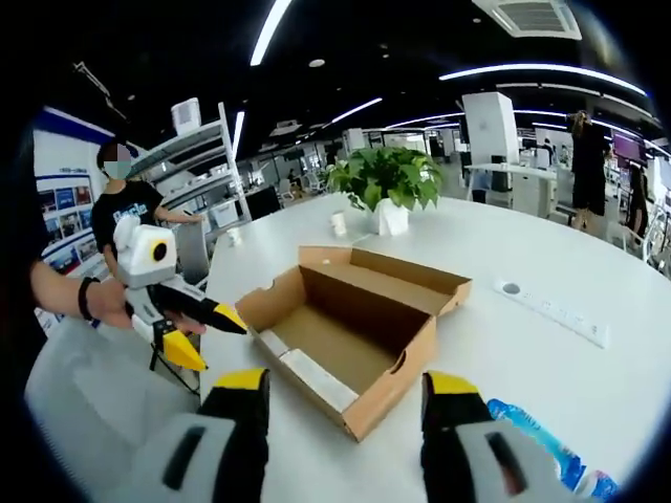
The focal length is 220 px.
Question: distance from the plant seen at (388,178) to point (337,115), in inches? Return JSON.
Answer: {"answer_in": 226.9}

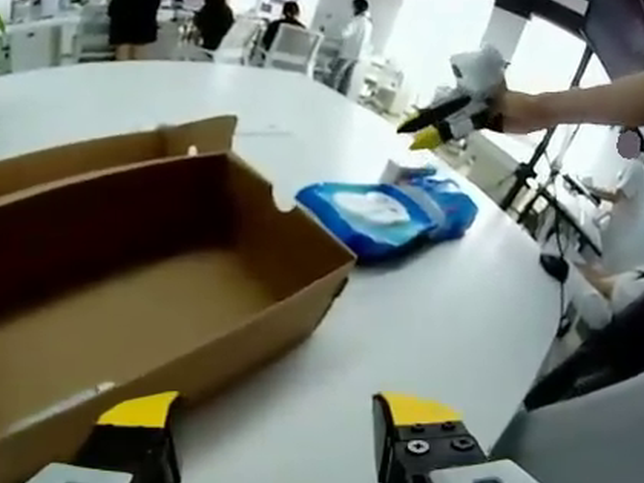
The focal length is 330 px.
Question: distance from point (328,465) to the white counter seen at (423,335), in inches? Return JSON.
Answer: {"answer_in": 6.8}

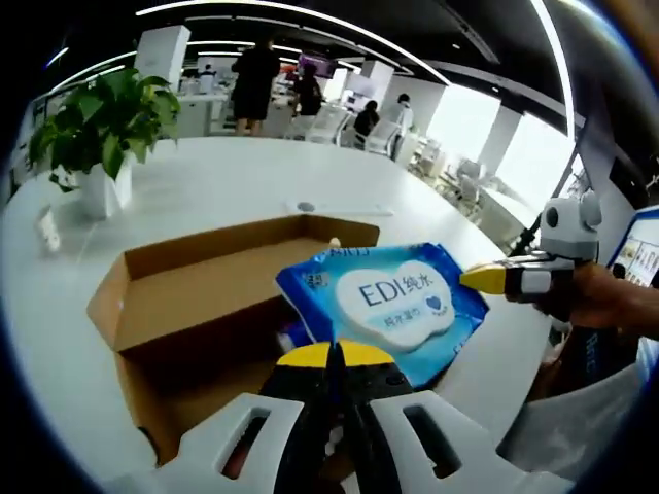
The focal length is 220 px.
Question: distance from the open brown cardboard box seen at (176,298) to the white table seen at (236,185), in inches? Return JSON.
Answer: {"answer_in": 14.7}

